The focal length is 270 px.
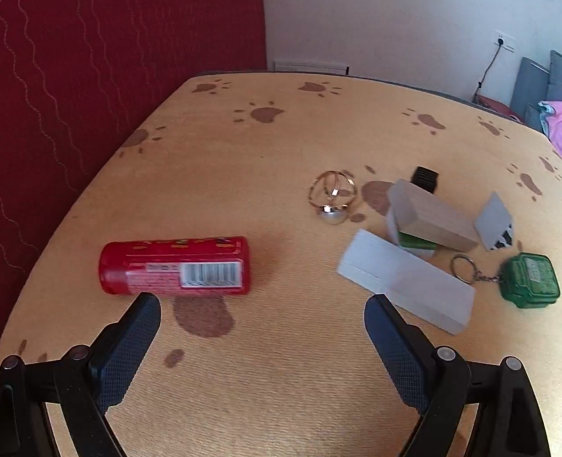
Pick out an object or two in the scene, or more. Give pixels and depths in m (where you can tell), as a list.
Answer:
- wooden block [434,215]: 0.145 m
- red curtain [39,95]
- translucent white box [407,280]: 0.146 m
- gold ring gyroscope [333,195]
- green keychain tin [529,280]
- red cylindrical can [174,266]: 0.137 m

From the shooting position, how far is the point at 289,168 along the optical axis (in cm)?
23.4

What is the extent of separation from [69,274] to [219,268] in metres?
0.126

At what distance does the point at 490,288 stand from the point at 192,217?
0.232 metres

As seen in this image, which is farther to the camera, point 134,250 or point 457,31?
point 457,31

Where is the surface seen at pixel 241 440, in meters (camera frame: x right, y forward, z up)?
(-0.017, 0.102, -0.103)

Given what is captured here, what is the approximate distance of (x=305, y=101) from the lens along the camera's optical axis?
0.327m

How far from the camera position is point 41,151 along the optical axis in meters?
0.164

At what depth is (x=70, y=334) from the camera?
0.127 meters

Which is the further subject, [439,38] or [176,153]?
[439,38]

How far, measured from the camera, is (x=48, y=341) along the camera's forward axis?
0.120 meters

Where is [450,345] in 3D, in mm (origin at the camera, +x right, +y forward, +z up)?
(104, 132, -71)

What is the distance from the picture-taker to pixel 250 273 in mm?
166

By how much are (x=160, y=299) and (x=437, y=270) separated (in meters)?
0.170

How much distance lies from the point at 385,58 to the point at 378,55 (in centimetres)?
4.3

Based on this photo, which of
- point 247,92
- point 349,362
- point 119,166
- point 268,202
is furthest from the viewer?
point 247,92

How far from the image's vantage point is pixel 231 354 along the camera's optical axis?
0.133 meters

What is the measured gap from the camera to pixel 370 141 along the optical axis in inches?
10.47
